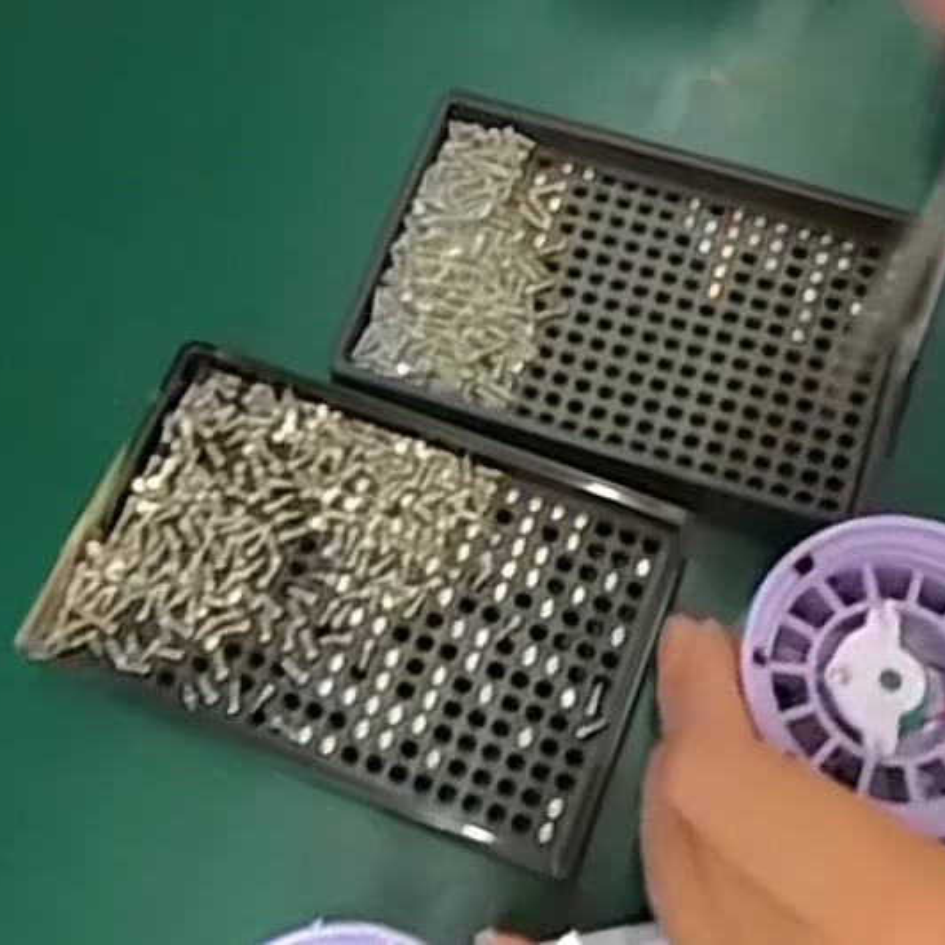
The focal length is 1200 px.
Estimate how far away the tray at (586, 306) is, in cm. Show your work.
Opposite edges: (375, 258), (895, 401)
Physical size ≈ 14.0 cm
Size in the image = √((895 − 375)² + (401 − 258)²) = 539 px
Distance from the camera = focal length × physical size / size in the image = 1200 × 14.0 / 539 = 31.2 cm
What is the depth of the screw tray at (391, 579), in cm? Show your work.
Opposite edges: (96, 485), (636, 703)
Physical size ≈ 14.0 cm
Size in the image = √((636 − 96)² + (703 − 485)²) = 582 px
Distance from the camera = focal length × physical size / size in the image = 1200 × 14.0 / 582 = 28.9 cm
